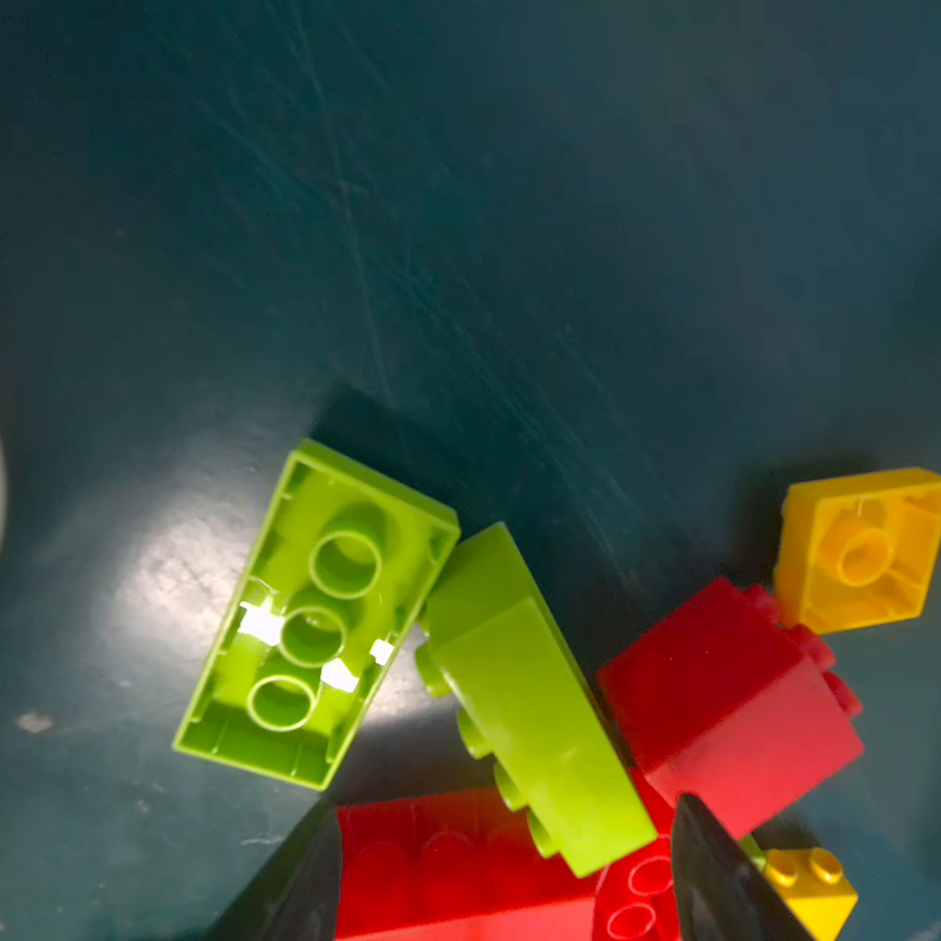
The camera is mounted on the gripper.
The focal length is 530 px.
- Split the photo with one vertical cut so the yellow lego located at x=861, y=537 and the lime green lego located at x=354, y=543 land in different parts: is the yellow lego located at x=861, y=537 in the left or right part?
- right
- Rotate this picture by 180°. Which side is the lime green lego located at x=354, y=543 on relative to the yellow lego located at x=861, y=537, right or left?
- right
